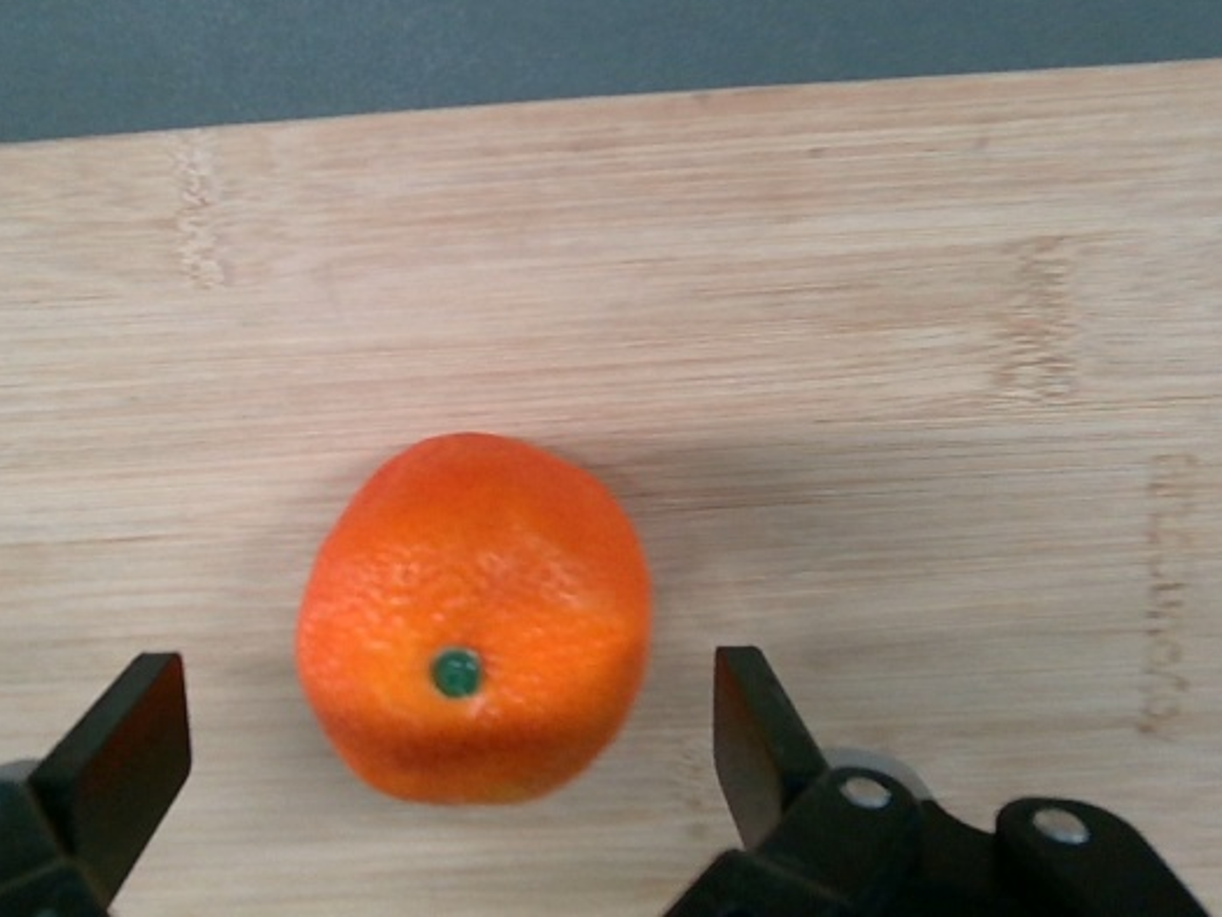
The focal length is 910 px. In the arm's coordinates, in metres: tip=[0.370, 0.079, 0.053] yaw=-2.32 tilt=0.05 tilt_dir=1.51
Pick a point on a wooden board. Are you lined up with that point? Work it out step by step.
Wooden board: at (878, 313)
Where the gripper would land: (453, 708)
Error right in the picture ≈ 0.089 m
Error up in the picture ≈ 0.068 m
Picture right, in the arm's axes = (cos(yaw), sin(yaw)) = (cos(-2.32), sin(-2.32)) = (-0.681, -0.732)
Picture up, in the arm's axes = (-sin(yaw), cos(yaw)) = (0.732, -0.681)
Move = error right × picture right + error up × picture up = 0.089 × (-0.681, -0.732) + 0.068 × (0.732, -0.681) = (-0.011, -0.111) m
New position = tip + move = (0.370, 0.079) + (-0.011, -0.111) = (0.359, -0.032) m
Length of the move = √((-0.011)² + (-0.111)²) = 0.112 m
Lined up (within 0.02 m)? 0.112 ≥ 0.02, so no
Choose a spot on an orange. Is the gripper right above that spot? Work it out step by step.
Orange: at (474, 619)
Where the gripper would land: (453, 708)
Error right in the picture ≈ 0.004 m
Error up in the picture ≈ 0.019 m
Picture right, in the arm's axes = (cos(yaw), sin(yaw)) = (cos(-2.32), sin(-2.32)) = (-0.681, -0.732)
Picture up, in the arm's axes = (-sin(yaw), cos(yaw)) = (0.732, -0.681)
Move = error right × picture right + error up × picture up = 0.004 × (-0.681, -0.732) + 0.019 × (0.732, -0.681) = (0.011, -0.016) m
New position = tip + move = (0.370, 0.079) + (0.011, -0.016) = (0.381, 0.063) m
Length of the move = √(0.011² + (-0.016)²) = 0.019 m
Lined up (within 0.02 m)? 0.019 < 0.02, so yes
